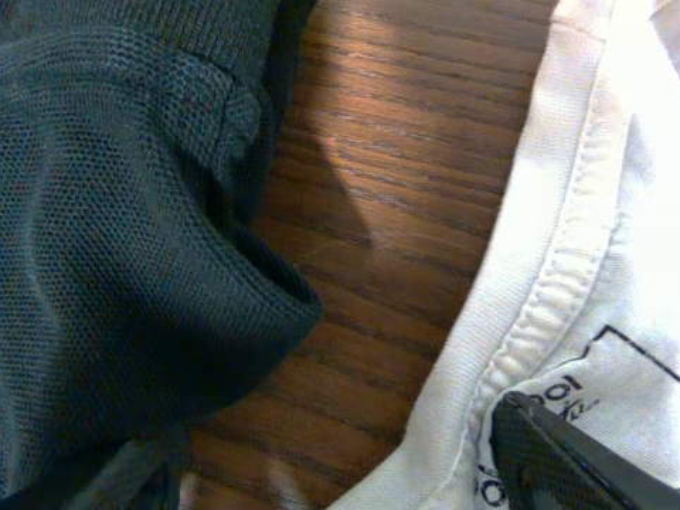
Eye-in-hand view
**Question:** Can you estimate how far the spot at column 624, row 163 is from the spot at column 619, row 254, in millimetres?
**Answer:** 20 mm

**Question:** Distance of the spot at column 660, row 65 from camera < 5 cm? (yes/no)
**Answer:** No

